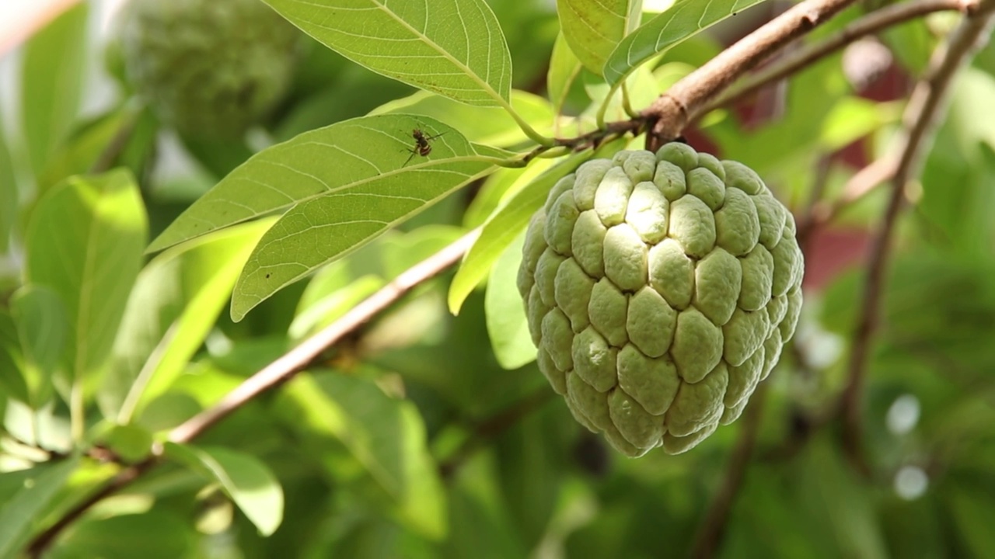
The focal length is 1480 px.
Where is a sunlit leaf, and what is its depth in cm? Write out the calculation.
Pixel: (348, 201)
Edges: (163, 234), (462, 138)
Size in pixels = √((462 − 163)² + (234 − 138)²) = 314 px
Real size ≈ 8.0 cm
Distance from the camera = focal length × real size / size in pixels = 1480 × 8.0 / 314 = 37.7 cm
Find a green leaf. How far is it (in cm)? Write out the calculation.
Pixel: (327, 171)
Edges: (148, 248), (489, 151)
Size in pixels = √((489 − 148)² + (248 − 151)²) = 355 px
Real size ≈ 9.1 cm
Distance from the camera = focal length × real size / size in pixels = 1480 × 9.1 / 355 = 37.9 cm
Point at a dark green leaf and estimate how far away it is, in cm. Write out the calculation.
Pixel: (88, 258)
Edges: (84, 374), (92, 177)
Size in pixels = √((92 − 84)² + (374 − 177)²) = 197 px
Real size ≈ 7.1 cm
Distance from the camera = focal length × real size / size in pixels = 1480 × 7.1 / 197 = 53.3 cm
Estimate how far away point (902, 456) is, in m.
0.729
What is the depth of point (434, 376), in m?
0.638
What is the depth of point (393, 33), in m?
0.375
